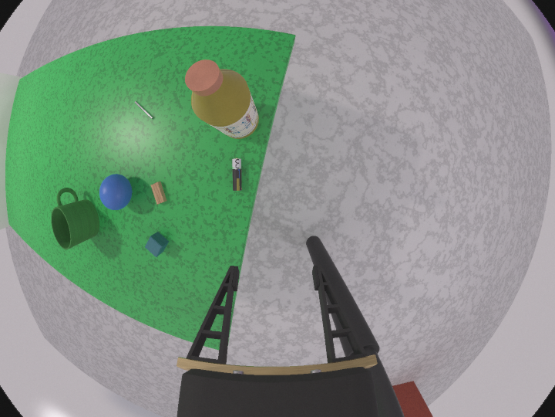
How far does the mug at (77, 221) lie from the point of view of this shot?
10.7 in
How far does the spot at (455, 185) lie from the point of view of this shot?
44.1 in
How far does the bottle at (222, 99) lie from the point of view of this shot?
6.4 in
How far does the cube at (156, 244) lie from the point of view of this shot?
12.4 in
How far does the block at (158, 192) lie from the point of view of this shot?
12.5 in
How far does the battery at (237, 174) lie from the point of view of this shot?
12.2 in
